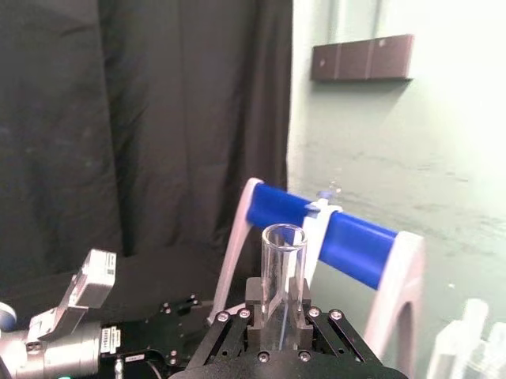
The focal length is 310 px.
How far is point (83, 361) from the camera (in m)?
0.341
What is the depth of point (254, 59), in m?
0.820
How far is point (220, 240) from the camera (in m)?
0.926
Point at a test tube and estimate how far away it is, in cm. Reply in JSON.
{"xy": [283, 240], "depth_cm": 13.5}
